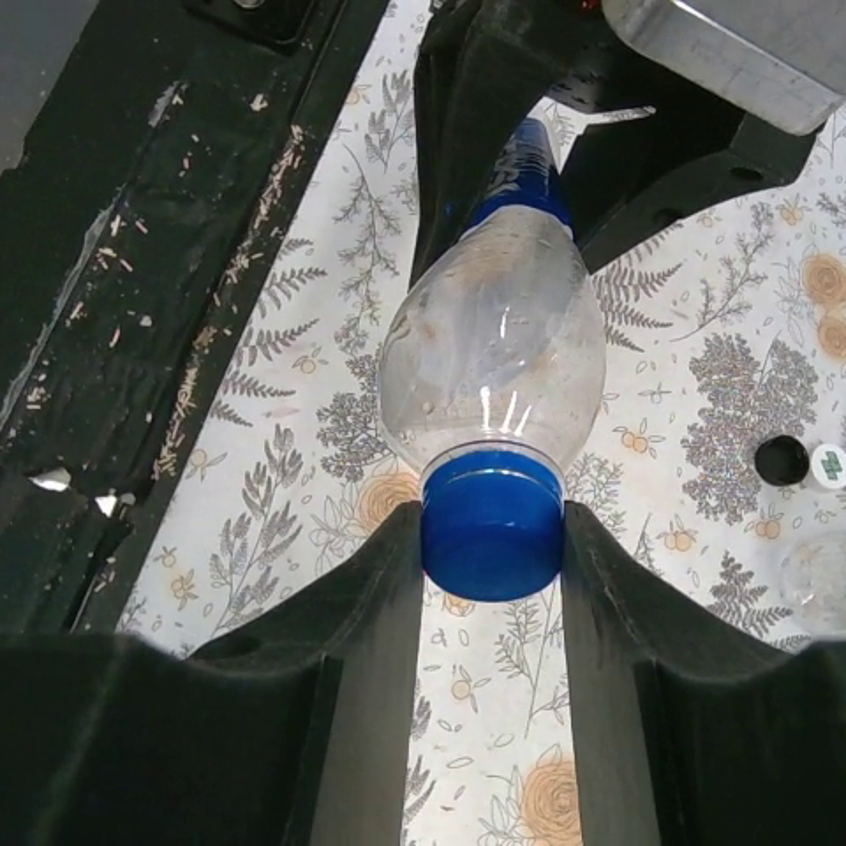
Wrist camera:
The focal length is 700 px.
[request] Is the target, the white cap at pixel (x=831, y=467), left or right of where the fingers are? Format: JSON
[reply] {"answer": "right"}
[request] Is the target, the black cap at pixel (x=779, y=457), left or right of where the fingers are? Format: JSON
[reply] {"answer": "right"}
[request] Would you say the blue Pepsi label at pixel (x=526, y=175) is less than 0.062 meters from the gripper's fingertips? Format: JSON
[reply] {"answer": false}
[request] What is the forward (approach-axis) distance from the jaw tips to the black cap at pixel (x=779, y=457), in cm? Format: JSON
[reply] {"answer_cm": 17.8}
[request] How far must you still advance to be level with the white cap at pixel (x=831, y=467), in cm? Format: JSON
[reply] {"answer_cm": 17.2}
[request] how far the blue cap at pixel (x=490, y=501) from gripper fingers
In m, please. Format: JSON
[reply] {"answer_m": 0.014}
